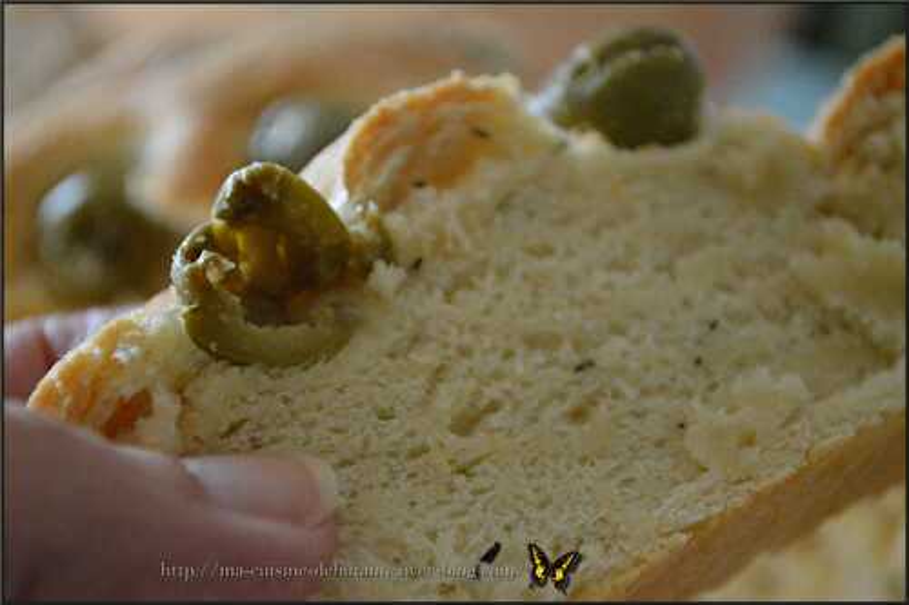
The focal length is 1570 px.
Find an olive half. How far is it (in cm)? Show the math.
Location: (269, 271)
Edges: (244, 362), (295, 175)
Size in pixels = sqrt((295 - 244)^2 + (362 - 175)^2) = 194 px
True size: about 1.9 cm
Depth = focal length * true size / size in pixels = 1570 * 1.9 / 194 = 15.4 cm
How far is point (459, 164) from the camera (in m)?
0.173
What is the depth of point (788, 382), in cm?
17.5
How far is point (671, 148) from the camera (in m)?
0.185
